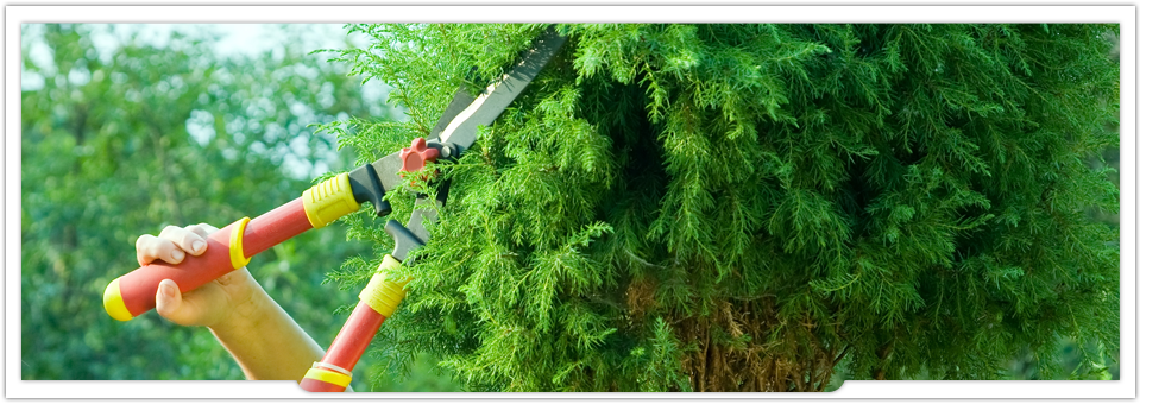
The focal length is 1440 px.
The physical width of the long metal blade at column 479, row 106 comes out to 5 centimetres.
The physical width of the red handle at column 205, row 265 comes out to 4 centimetres.
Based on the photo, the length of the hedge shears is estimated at 54 centimetres.
